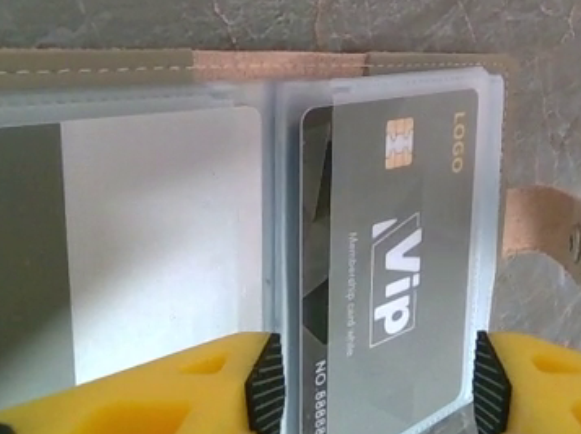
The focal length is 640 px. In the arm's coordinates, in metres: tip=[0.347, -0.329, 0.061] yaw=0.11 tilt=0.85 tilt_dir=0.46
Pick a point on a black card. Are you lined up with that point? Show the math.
Black card: at (389, 163)
Where the gripper would land if it went straight down: (227, 285)
Offset right in the image ≈ 0.042 m
Offset up in the image ≈ 0.015 m
Image right, in the arm's axes = (cos(yaw), sin(yaw)) = (cos(0.11), sin(0.11)) = (0.994, 0.110)
Image up, in the arm's axes = (-sin(yaw), cos(yaw)) = (-0.110, 0.994)
Move = offset right * image right + offset up * image up = 0.042 * (0.994, 0.110) + 0.015 * (-0.110, 0.994) = (0.040, 0.020) m
Target = tip + move = (0.347, -0.329) + (0.040, 0.020) = (0.387, -0.309) m
Distance to move = sqrt(0.040^2 + 0.020^2) = 0.045 m
Lined up (within 0.02 m)? 0.045 >= 0.02, so no
